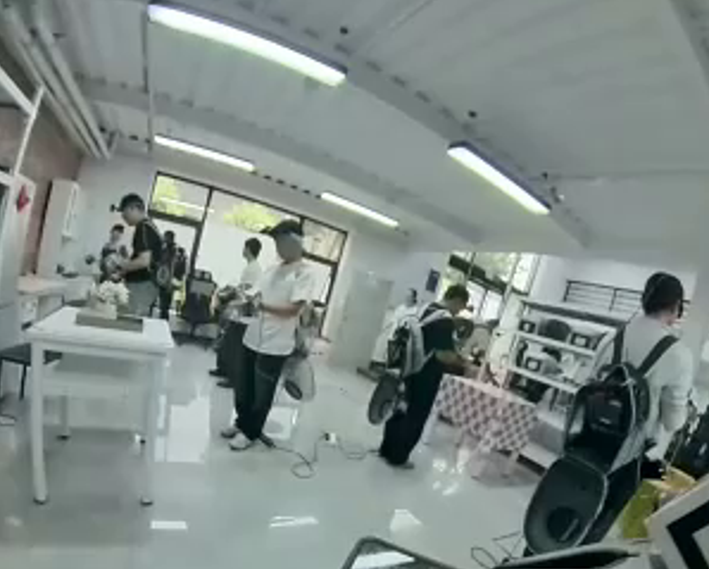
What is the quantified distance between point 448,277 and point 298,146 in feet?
9.17

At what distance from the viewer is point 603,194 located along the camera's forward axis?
10.651ft

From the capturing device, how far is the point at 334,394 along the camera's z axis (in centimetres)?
444.0

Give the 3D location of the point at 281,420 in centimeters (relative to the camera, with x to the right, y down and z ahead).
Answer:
(-67.2, 120.2, 305.6)

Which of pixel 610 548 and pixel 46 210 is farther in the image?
pixel 46 210

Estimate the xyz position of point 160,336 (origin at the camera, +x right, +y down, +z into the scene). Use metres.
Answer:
(-0.917, 0.206, 1.589)

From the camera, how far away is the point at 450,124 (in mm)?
3097

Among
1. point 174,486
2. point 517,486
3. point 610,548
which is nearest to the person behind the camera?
point 610,548

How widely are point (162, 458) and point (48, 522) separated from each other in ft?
2.80

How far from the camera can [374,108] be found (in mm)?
3409

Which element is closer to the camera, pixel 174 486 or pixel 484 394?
pixel 174 486

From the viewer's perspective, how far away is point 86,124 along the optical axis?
12.582 feet

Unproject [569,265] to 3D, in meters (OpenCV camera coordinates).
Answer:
(3.433, -0.468, 5.471)

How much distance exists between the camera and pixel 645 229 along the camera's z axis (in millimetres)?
3421

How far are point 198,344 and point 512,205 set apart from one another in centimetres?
492.2

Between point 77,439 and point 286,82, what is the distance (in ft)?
10.91

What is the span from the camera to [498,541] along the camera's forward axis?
177.4 cm

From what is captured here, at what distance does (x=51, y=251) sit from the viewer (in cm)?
395.4

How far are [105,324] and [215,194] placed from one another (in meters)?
4.63

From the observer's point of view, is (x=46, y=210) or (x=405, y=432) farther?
(x=46, y=210)

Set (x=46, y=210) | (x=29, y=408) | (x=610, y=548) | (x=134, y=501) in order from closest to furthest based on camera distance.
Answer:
(x=610, y=548) < (x=134, y=501) < (x=29, y=408) < (x=46, y=210)

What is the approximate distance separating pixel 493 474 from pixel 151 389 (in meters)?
3.04

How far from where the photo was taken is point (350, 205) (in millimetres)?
5503
